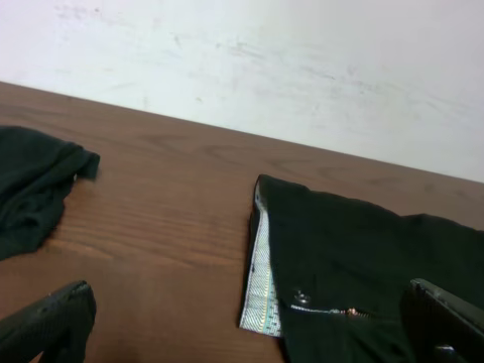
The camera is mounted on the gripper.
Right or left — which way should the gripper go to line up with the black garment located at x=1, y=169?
left
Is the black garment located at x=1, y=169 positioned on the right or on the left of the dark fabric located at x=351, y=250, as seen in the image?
left
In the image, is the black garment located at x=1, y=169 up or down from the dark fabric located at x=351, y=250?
up
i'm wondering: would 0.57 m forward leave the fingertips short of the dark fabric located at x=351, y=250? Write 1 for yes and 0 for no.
0
